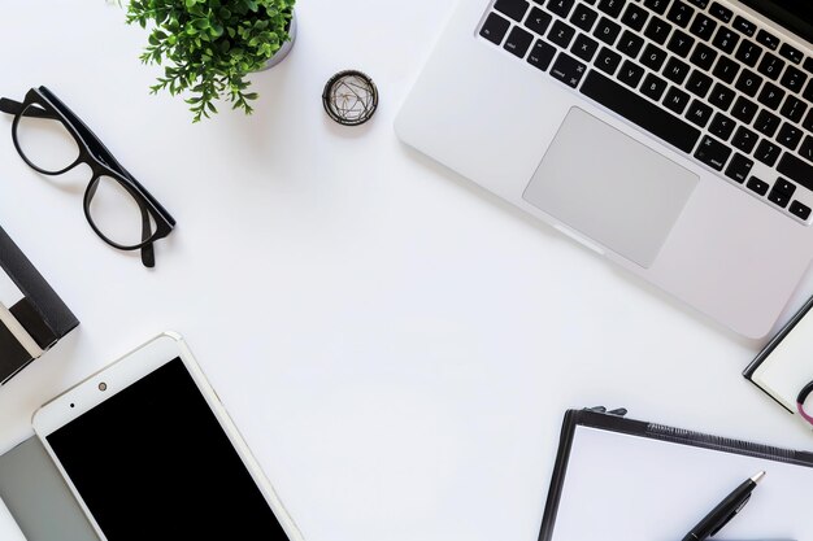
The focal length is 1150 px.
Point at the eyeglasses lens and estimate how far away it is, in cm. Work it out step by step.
Pixel: (118, 213)
Edges: (94, 180), (143, 241)
Span in pixels = √((143 − 94)² + (241 − 180)²) = 78 px
Actual span ≈ 5.7 cm
Depth = focal length × actual span / span in pixels = 1150 × 5.7 / 78 = 84.0 cm
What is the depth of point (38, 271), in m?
0.837
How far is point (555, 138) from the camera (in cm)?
81.0
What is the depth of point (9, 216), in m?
0.841
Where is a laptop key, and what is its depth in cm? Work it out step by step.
Pixel: (640, 112)
Edges: (585, 79), (695, 143)
Span in pixels = √((695 − 585)² + (143 − 79)²) = 127 px
Actual span ≈ 8.9 cm
Depth = focal length × actual span / span in pixels = 1150 × 8.9 / 127 = 80.6 cm
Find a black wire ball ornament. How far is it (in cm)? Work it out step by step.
Pixel: (350, 97)
Edges: (330, 78), (369, 118)
Span in pixels = √((369 − 330)² + (118 − 78)²) = 56 px
Actual span ≈ 4.0 cm
Depth = focal length × actual span / span in pixels = 1150 × 4.0 / 56 = 82.1 cm
